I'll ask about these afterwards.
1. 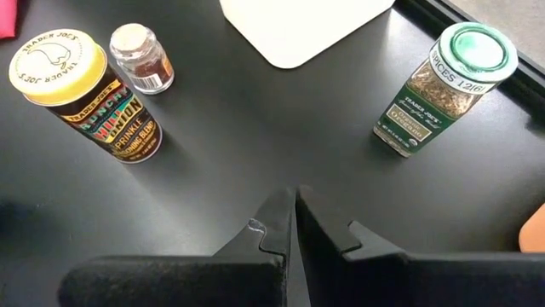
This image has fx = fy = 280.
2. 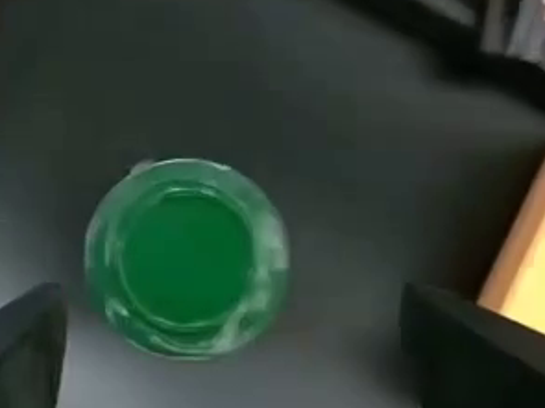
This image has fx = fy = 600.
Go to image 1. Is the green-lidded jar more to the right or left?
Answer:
right
